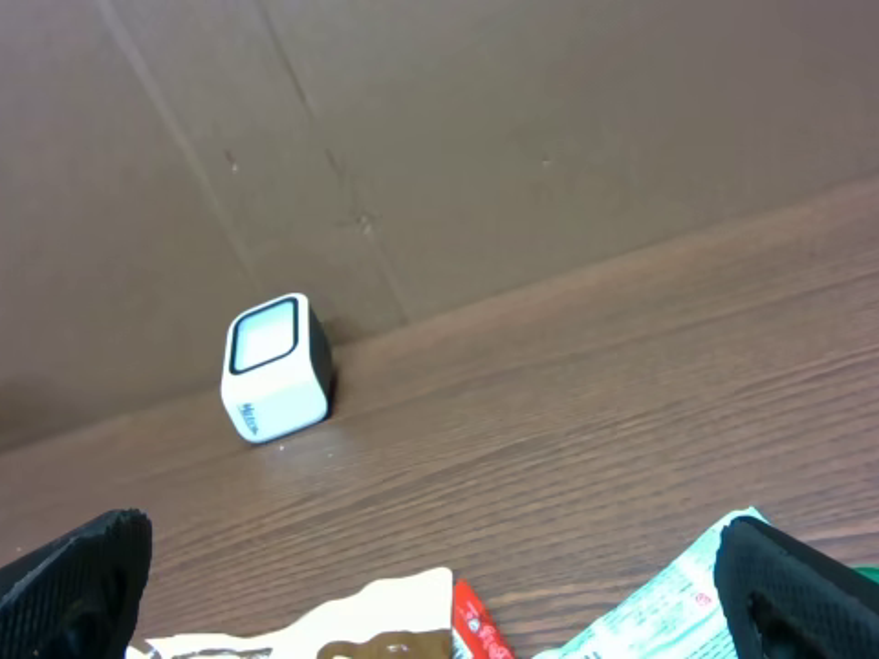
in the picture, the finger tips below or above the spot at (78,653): above
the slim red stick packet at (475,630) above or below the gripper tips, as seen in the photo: below
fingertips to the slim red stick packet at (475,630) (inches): 8
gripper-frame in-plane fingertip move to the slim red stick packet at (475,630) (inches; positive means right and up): (1, -7)
